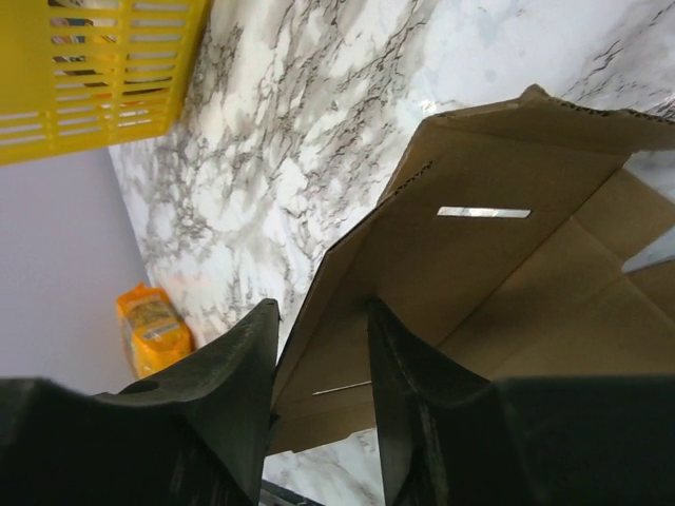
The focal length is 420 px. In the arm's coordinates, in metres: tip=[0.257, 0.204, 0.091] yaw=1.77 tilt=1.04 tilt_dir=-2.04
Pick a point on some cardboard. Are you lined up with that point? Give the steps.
Cardboard: pixel (523, 295)
Going straight down, the gripper lands at: (457, 267)
Offset right in the picture ≈ 0.034 m
Offset up in the picture ≈ -0.003 m
Picture right, in the arm's axes = (cos(yaw), sin(yaw)) = (cos(1.77), sin(1.77)) = (-0.198, 0.980)
Picture up, in the arm's axes = (-sin(yaw), cos(yaw)) = (-0.980, -0.198)
Move = offset right × picture right + offset up × picture up = 0.034 × (-0.198, 0.980) + (-0.003) × (-0.980, -0.198) = (-0.004, 0.034) m
Goal = tip + move = (0.257, 0.204) + (-0.004, 0.034) = (0.253, 0.238) m
Length of the move = √((-0.004)² + 0.034²) = 0.034 m
Lined up (within 0.02 m)? 0.034 ≥ 0.02, so no
